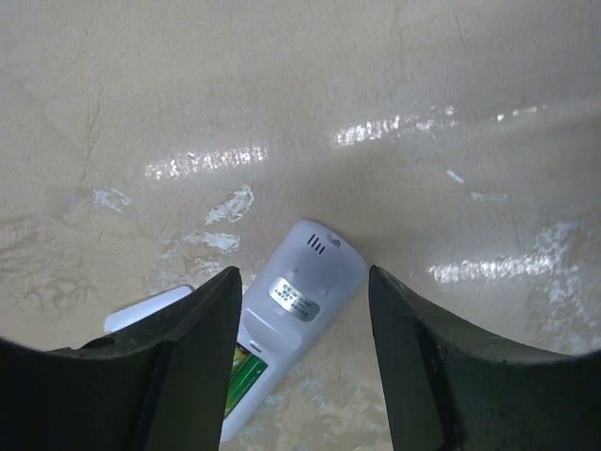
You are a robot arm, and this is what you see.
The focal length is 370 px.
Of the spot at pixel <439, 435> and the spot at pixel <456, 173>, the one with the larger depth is the spot at pixel <456, 173>.
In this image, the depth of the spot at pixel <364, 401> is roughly 0.212 meters.
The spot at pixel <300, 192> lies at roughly 0.196 meters from the camera.
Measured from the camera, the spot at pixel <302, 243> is 0.182 meters away.
